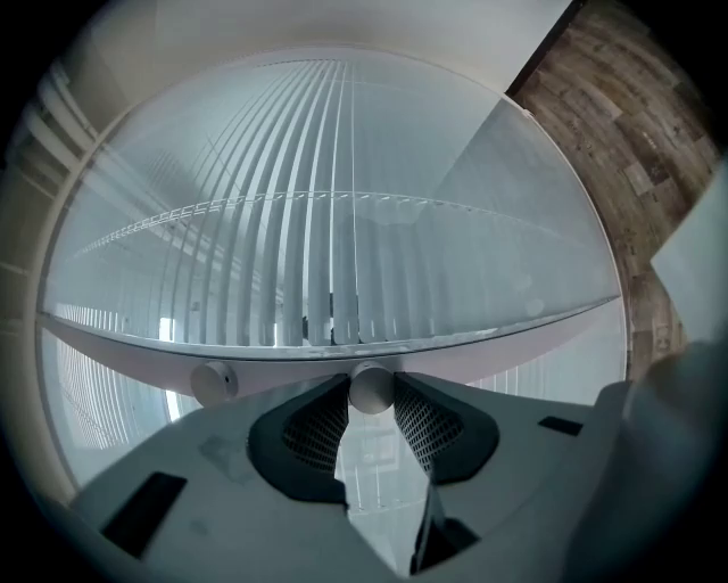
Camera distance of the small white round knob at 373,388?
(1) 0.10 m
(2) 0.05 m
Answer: (1) 0.10 m
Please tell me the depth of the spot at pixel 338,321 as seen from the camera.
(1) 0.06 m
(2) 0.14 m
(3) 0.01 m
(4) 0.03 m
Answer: (2) 0.14 m
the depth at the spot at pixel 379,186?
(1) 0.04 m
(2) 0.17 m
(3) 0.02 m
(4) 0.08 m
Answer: (2) 0.17 m
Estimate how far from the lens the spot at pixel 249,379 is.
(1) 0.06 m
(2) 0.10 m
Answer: (2) 0.10 m
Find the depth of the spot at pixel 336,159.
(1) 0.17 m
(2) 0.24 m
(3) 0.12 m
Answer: (1) 0.17 m
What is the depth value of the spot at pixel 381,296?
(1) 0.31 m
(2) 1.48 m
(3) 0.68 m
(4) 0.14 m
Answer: (4) 0.14 m
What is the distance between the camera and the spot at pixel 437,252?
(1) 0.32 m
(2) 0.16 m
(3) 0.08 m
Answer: (2) 0.16 m
